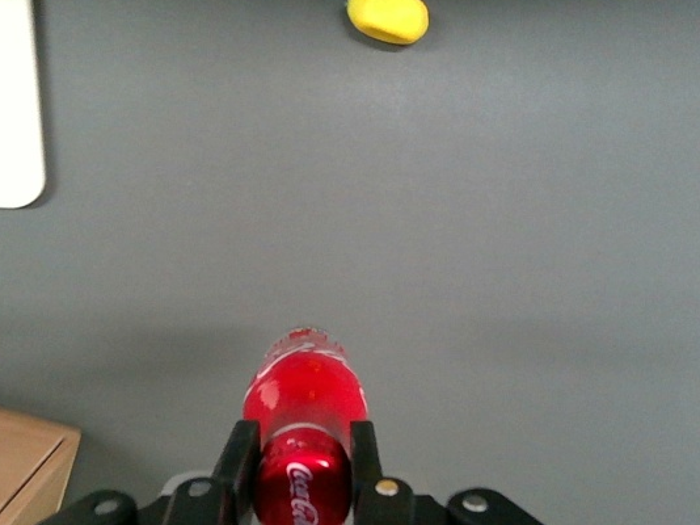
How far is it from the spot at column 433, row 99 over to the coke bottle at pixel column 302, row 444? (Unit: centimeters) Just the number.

50.6

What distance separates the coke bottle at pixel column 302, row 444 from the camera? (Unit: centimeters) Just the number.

13.2

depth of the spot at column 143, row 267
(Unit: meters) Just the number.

0.567

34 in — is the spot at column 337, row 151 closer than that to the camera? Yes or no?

yes

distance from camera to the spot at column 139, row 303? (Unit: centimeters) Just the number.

57.5

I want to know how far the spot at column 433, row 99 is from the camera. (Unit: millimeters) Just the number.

570

